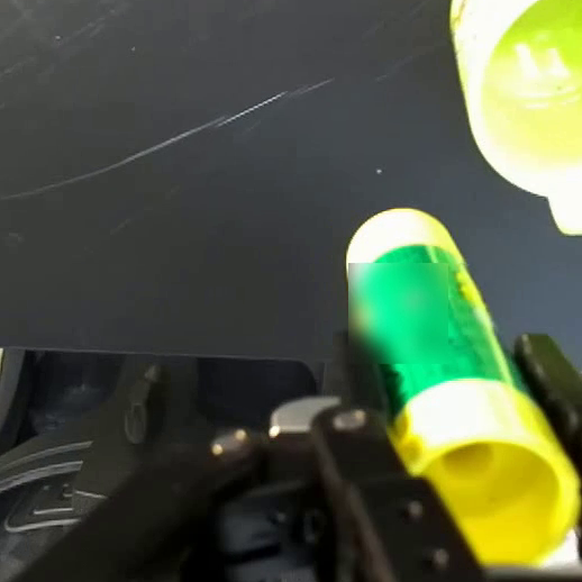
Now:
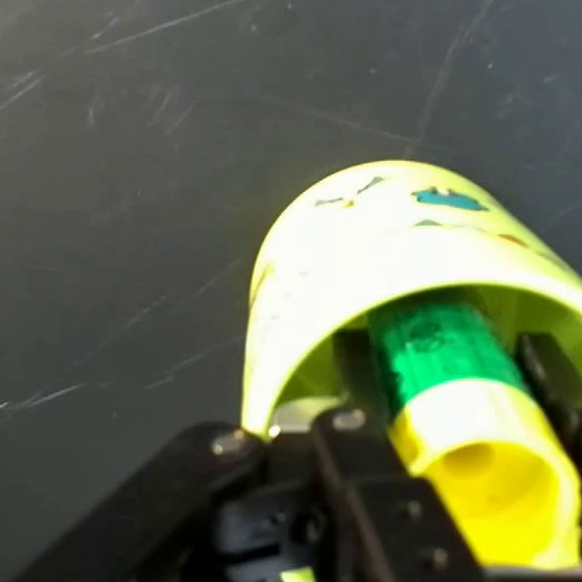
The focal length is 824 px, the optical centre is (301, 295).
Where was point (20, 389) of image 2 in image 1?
[295, 83]
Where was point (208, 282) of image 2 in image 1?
[423, 4]
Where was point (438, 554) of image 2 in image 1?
on the gripper
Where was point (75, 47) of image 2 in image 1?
out of view
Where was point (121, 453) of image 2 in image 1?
[357, 128]
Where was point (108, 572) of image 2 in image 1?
on the gripper
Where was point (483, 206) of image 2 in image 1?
out of view
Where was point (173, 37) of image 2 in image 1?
out of view
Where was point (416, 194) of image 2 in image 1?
out of view
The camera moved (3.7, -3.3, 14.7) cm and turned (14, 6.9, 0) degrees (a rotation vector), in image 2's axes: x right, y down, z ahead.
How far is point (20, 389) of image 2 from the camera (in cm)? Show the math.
Same point in image 1: (295, 83)
Lens distortion: small
Corrected for the turn = (295, 83) rotated by (-14, -6.9, 0) degrees = (196, 288)
Shift in x = 196 - 20 = 176 px
Pixels from centre = 196 - 301 = -105 px
Depth = (focal length × move right - pixels from centre × move ahead) / shift = (824 × 3.7 - (-105) × 14.7) / 176 = (3048.8 - (-1543.5)) / 176 = 4592.3 / 176 = 26.1 cm
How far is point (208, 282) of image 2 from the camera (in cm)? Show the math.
Same point in image 1: (423, 4)
Lens distortion: small
Corrected for the turn = (423, 4) rotated by (-14, -6.9, 0) degrees = (319, 218)
Shift in x = 319 - 208 = 111 px
Pixels from centre = 319 - 301 = 18 px
Depth = (focal length × move right - pixels from centre × move ahead) / shift = (824 × 3.7 - 18 × 14.7) / 111 = (3048.8 - 264.6) / 111 = 2784.2 / 111 = 25.1 cm
